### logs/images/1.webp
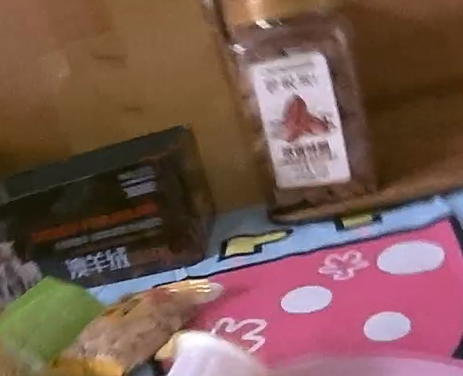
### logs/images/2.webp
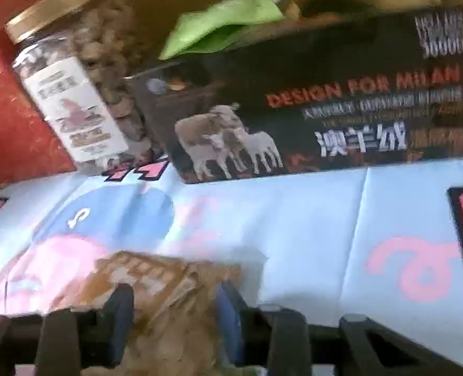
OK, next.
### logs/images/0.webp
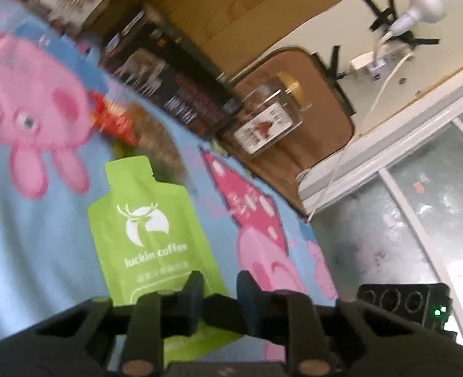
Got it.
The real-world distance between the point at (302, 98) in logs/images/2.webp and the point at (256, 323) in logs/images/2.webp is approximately 12.6 centimeters.
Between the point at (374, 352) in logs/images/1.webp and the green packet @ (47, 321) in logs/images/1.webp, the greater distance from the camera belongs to the green packet @ (47, 321) in logs/images/1.webp.
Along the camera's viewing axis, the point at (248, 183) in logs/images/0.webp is 49.1 centimeters out.
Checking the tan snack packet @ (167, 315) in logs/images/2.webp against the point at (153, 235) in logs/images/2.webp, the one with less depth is the tan snack packet @ (167, 315) in logs/images/2.webp.
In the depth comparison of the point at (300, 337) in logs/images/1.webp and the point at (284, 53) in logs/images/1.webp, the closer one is the point at (300, 337) in logs/images/1.webp.
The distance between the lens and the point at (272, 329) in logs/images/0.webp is 9.2 centimeters.
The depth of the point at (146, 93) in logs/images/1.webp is 50.8 centimeters.
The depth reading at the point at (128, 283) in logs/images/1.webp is 37.1 centimeters.
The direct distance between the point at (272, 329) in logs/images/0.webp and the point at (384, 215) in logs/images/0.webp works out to 70.2 centimeters.
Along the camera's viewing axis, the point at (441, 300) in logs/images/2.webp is 13.0 centimeters out.
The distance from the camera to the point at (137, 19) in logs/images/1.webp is 48.3 centimeters.
